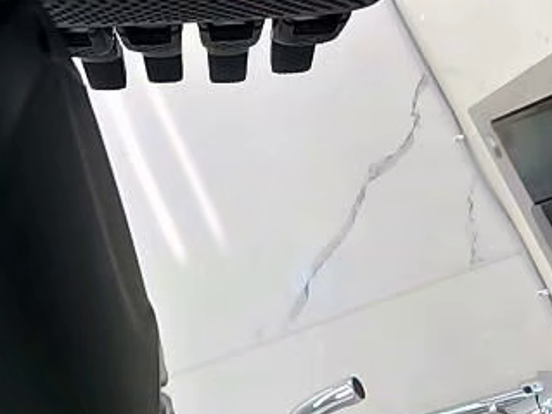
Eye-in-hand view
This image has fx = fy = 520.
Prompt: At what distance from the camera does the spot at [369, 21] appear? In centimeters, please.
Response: about 71.2 centimetres

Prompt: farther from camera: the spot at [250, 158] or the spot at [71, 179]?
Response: the spot at [250, 158]

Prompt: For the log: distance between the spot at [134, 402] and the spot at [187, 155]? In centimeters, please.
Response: about 71.6 centimetres

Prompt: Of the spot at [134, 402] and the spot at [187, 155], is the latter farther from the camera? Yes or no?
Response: yes

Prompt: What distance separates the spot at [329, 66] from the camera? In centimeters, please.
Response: about 72.7 centimetres

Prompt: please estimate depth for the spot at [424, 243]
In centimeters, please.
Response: about 72.3 centimetres

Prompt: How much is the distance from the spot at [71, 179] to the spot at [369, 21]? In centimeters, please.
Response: about 71.6 centimetres

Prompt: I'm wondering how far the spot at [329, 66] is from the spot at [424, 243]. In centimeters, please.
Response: about 26.6 centimetres

